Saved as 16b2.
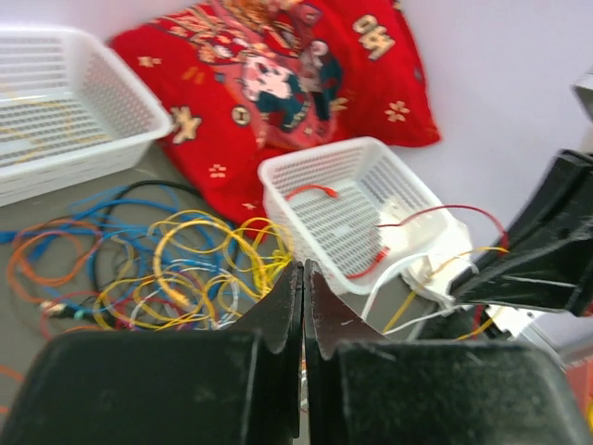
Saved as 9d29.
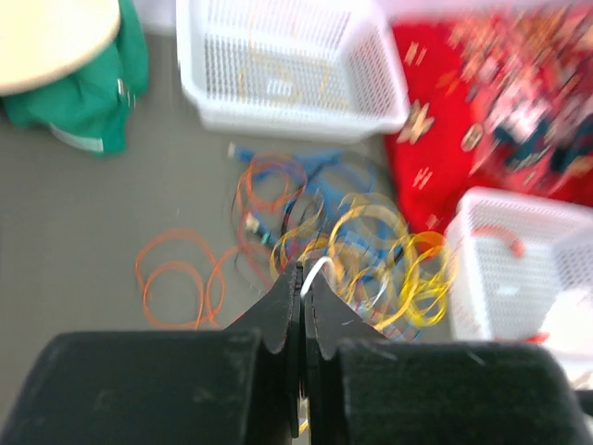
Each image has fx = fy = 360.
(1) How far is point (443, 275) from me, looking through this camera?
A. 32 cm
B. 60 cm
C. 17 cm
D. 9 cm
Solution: B
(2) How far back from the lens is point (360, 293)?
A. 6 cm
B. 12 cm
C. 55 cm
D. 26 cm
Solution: C
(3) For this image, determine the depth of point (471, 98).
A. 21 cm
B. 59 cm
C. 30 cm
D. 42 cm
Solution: B
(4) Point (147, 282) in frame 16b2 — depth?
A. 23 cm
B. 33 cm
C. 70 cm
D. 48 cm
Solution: D
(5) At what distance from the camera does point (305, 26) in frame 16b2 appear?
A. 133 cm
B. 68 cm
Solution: B
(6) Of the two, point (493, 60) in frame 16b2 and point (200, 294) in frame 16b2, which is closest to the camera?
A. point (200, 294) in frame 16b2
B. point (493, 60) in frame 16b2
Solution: A
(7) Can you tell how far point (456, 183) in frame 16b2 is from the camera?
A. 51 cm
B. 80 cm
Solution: B
